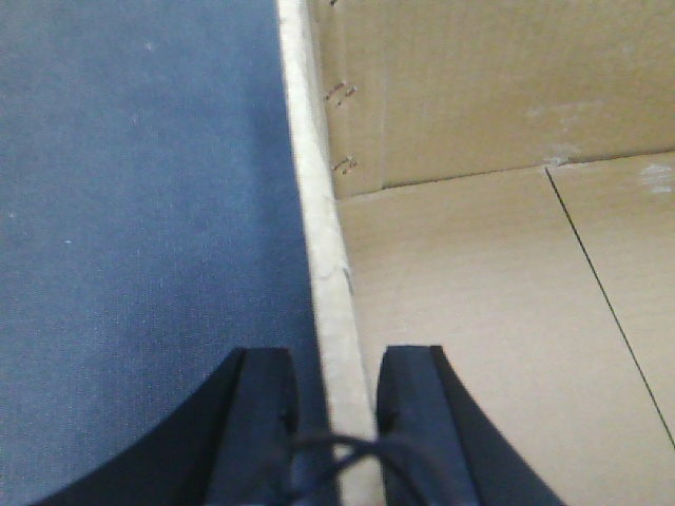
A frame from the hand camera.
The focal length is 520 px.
Depth to pixel x=354, y=76, please. Answer in centimetres.

around 23.4 centimetres

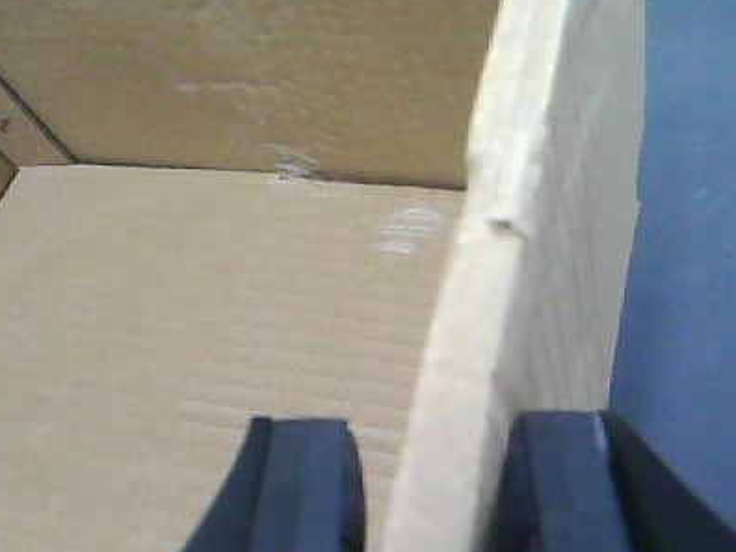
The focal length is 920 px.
Depth to pixel x=268, y=246, please. Answer in centimetres.

around 38.1 centimetres

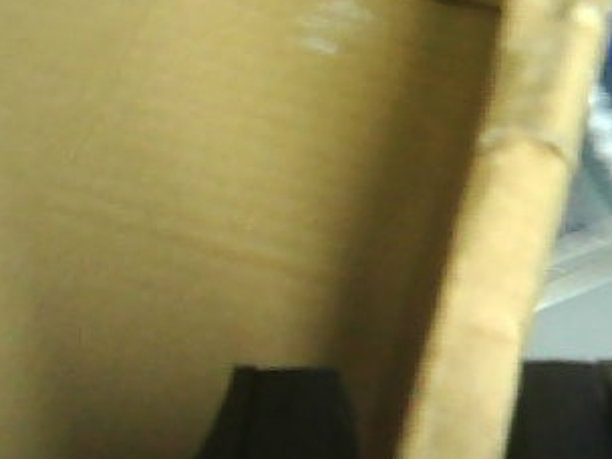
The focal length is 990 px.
Depth to pixel x=570, y=137, please. Answer in centimetres.

around 10.8 centimetres

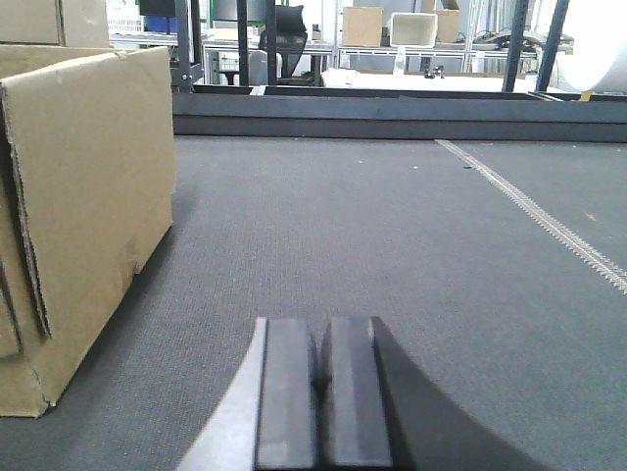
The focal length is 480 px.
Depth to pixel x=460, y=134, please. Answer in centimetres.

around 101.0 centimetres

